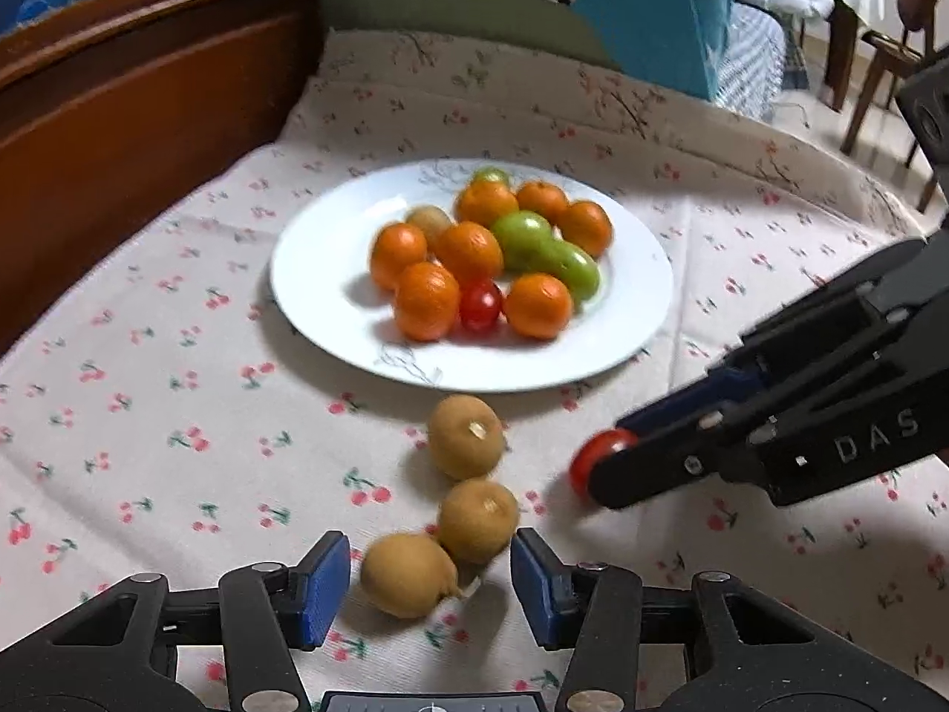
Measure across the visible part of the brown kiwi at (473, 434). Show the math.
True size ≈ 2.6 cm
Edge pixels: (427, 443), (502, 429)
Apparent size = √((502 − 427)² + (443 − 429)²) = 76 px
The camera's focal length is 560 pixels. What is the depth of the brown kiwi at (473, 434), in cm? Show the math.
Depth = focal length × true size ÷ apparent size = 560 × 2.6 ÷ 76 = 19.2 cm
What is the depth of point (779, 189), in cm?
32.2
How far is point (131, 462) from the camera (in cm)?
20.6
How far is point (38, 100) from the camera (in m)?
0.23
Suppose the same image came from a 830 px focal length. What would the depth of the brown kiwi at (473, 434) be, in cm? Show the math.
Depth = focal length × true size ÷ apparent size = 830 × 2.6 ÷ 76 = 28.4 cm
